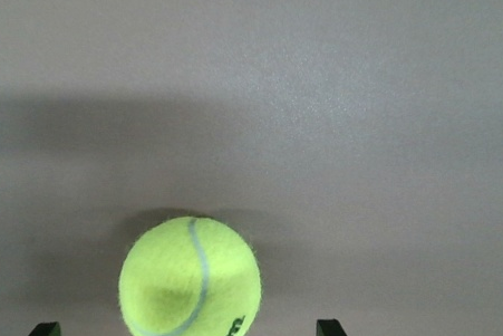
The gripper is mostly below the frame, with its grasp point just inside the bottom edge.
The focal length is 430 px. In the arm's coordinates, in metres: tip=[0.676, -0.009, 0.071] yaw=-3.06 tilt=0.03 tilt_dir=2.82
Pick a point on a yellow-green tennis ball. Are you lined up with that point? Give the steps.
Yellow-green tennis ball: at (189, 281)
Where the gripper would land: (190, 304)
Gap right in the image ≈ 0.000 m
Gap up in the image ≈ 0.008 m
Image right, in the arm's axes = (cos(yaw), sin(yaw)) = (cos(-3.06), sin(-3.06)) = (-0.997, -0.082)
Image up, in the arm's axes = (-sin(yaw), cos(yaw)) = (0.082, -0.997)
Move = gap right * image right + gap up * image up = 0.000 * (-0.997, -0.082) + 0.008 * (0.082, -0.997) = (0.001, -0.008) m
New position = tip + move = (0.676, -0.009) + (0.001, -0.008) = (0.677, -0.017) m
Distance to move = sqrt(0.001^2 + (-0.008)^2) = 0.008 m
Lined up (within 0.02 m)? 0.008 < 0.02, so yes
